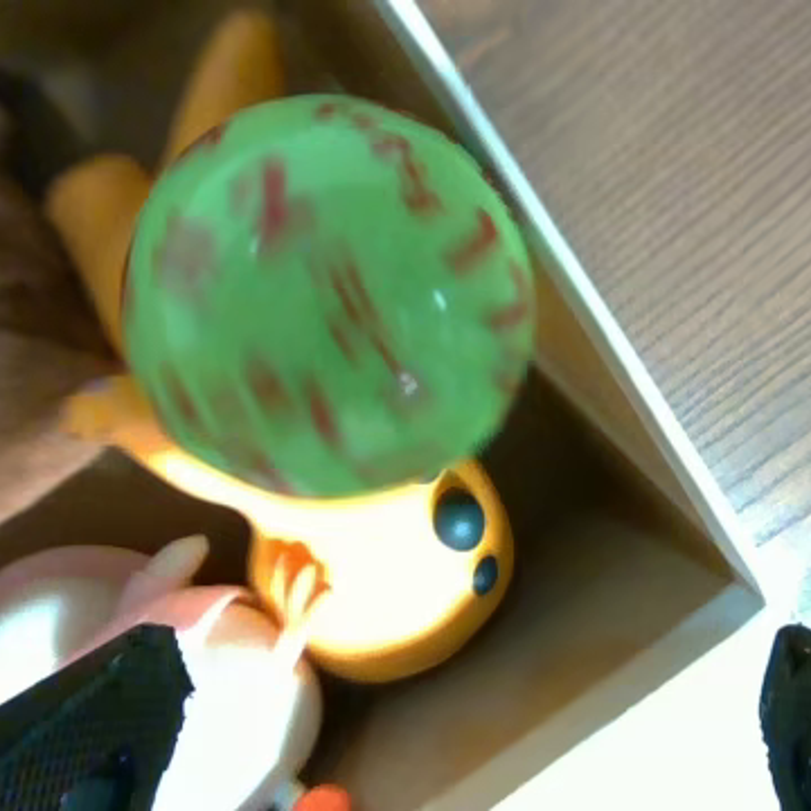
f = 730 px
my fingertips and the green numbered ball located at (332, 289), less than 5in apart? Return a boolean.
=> True
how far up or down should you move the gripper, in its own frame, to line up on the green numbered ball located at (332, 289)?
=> 1.7in up
